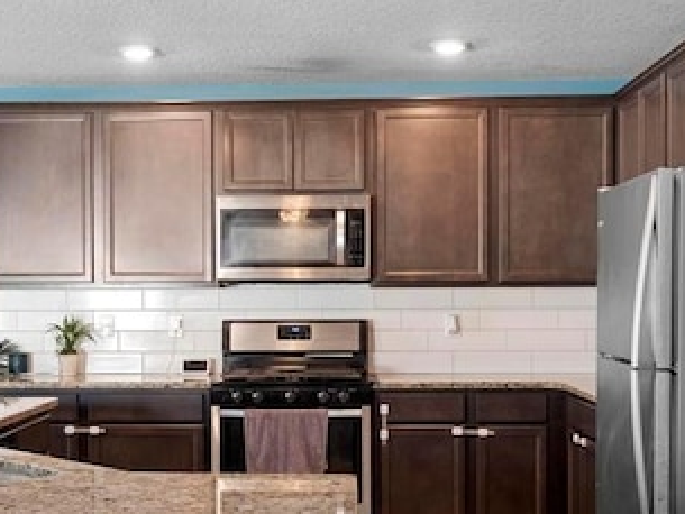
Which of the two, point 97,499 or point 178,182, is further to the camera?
point 178,182

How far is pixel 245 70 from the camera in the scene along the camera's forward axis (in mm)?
4767

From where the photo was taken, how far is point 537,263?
4.87m

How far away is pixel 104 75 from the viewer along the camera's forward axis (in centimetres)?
482

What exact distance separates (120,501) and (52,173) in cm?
337

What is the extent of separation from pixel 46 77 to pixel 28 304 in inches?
45.5

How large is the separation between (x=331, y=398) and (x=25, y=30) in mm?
2053

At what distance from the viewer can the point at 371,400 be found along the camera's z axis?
181 inches

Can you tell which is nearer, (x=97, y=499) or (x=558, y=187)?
(x=97, y=499)

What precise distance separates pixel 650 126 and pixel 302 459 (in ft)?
6.82

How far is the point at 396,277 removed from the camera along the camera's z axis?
4.87 metres

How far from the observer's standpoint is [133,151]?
4822 mm

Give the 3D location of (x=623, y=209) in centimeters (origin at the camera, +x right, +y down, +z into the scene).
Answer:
(84, -14, 309)

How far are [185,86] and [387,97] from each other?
102 centimetres

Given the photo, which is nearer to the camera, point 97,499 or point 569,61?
point 97,499

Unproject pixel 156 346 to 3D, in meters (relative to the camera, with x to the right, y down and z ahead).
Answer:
(-0.96, 0.46, 5.07)

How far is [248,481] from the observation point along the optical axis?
1.94 meters

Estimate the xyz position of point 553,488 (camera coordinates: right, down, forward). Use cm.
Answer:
(95, 105, 458)

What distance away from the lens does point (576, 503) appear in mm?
4398

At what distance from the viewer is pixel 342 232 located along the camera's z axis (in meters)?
4.79

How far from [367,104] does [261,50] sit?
68 cm
